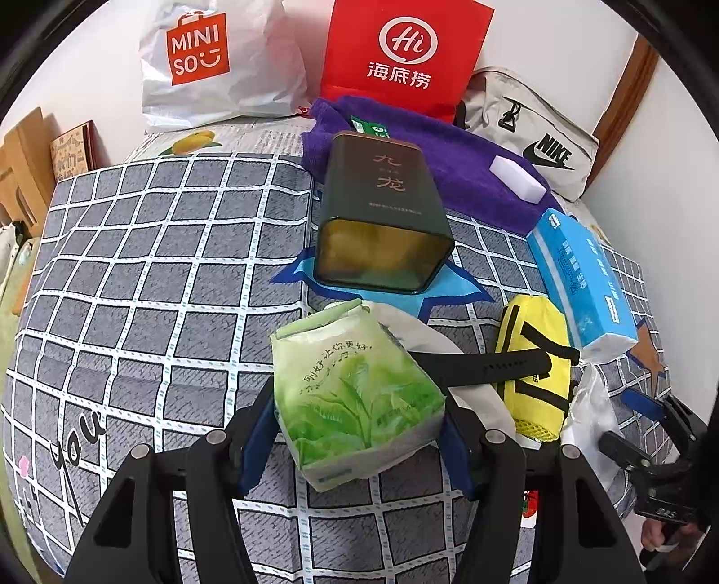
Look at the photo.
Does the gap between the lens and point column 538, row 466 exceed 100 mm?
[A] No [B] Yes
A
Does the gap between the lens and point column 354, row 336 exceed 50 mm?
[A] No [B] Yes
B
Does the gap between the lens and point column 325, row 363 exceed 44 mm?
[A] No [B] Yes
B
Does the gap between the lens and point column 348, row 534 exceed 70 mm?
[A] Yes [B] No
A
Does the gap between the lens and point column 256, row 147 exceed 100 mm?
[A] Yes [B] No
A
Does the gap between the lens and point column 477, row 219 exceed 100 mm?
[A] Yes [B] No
A
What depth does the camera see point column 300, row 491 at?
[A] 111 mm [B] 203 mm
A
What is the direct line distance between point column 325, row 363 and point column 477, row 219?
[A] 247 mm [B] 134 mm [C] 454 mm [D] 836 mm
A
